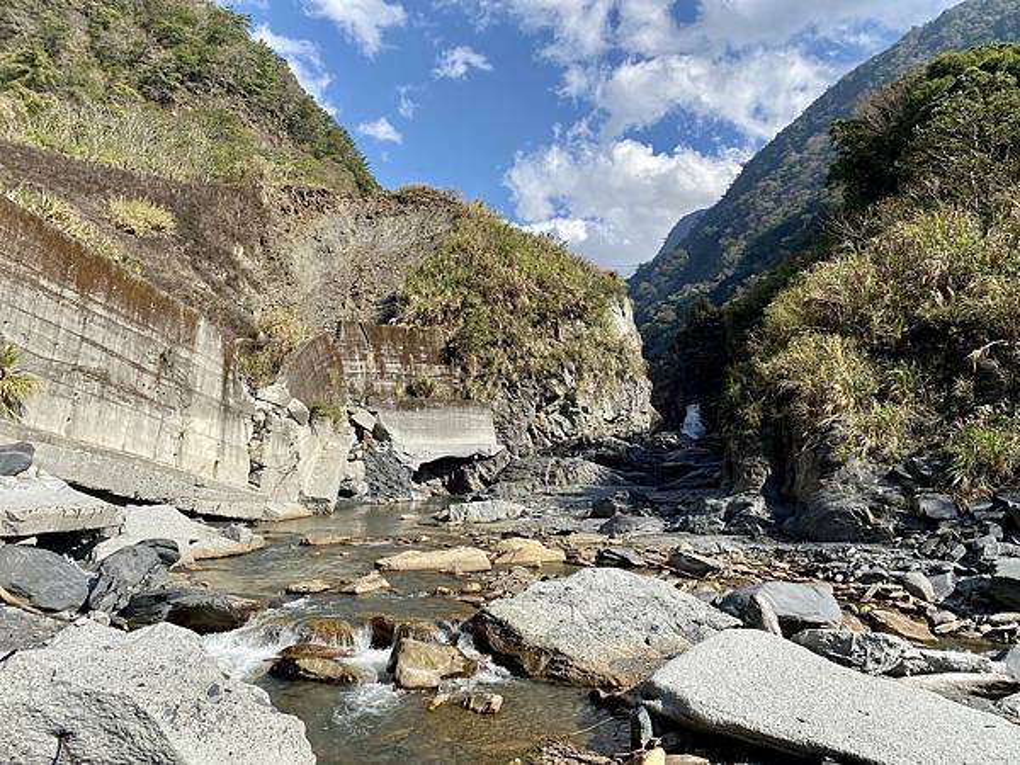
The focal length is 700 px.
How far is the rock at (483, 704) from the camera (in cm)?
543.0
